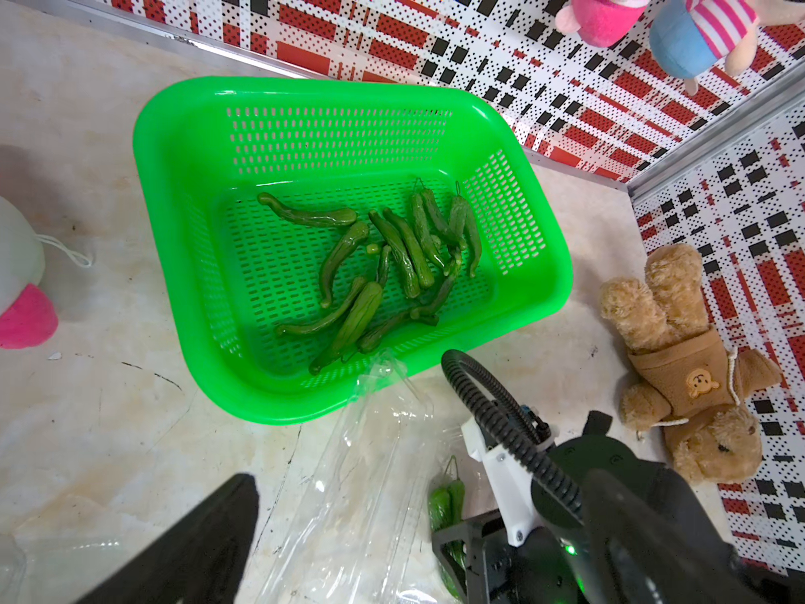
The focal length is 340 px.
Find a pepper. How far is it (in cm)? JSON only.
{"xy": [343, 217], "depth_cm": 37.5}
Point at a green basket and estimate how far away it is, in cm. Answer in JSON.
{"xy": [330, 145], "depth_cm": 36.7}
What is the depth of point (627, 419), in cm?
46.8
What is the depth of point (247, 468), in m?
0.284
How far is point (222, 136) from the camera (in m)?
0.303
